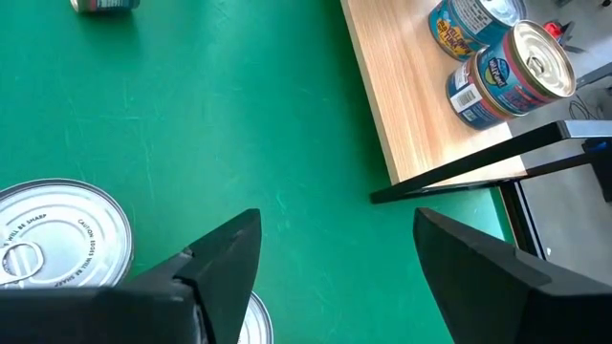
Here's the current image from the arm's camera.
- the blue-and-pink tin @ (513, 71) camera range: 0.286 metres
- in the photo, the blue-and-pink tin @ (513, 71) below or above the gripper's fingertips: above
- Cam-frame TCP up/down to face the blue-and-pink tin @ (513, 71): up
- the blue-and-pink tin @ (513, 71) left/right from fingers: right: 0.180 metres
